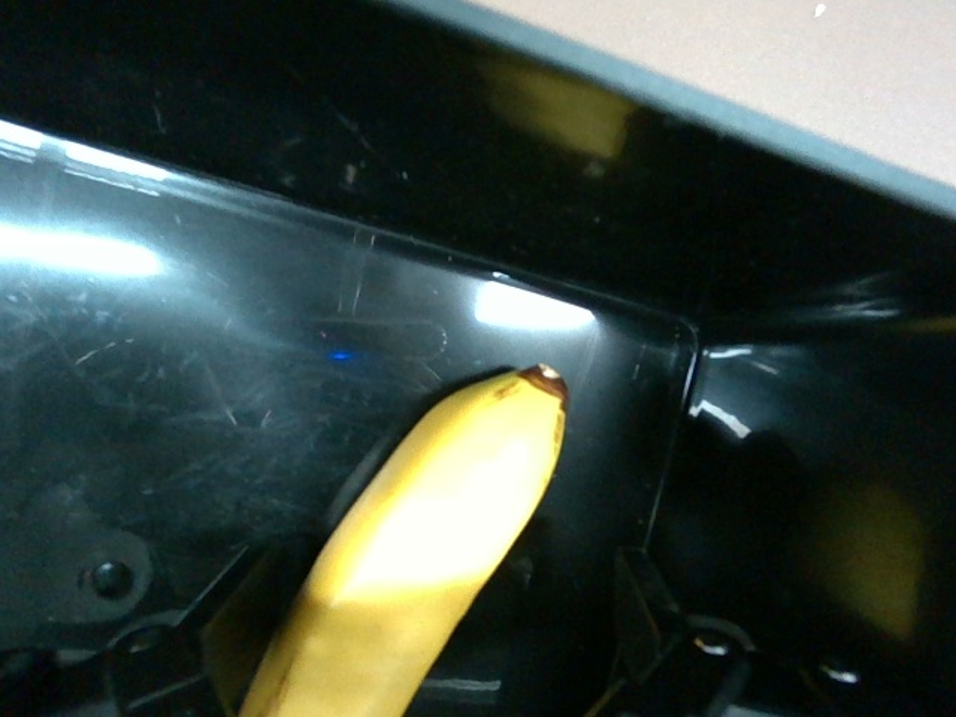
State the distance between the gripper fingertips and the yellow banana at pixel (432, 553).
41 millimetres.
